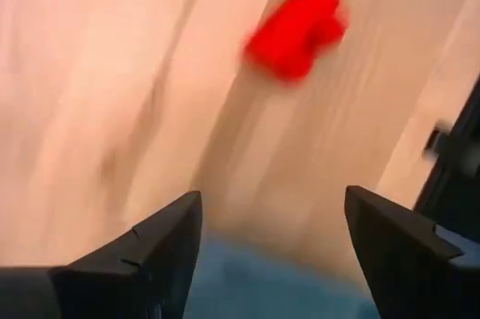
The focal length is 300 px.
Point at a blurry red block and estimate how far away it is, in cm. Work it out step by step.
Location: (297, 40)
Opposite edges: (277, 10), (319, 49)
Apparent size = √((319 - 277)² + (49 - 10)²) = 57 px
Real size ≈ 3.7 cm
Depth = focal length · real size / apparent size = 300 · 3.7 / 57 = 19.5 cm
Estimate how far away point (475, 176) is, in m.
0.273
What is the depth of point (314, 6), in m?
0.178
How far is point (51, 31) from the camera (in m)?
0.172
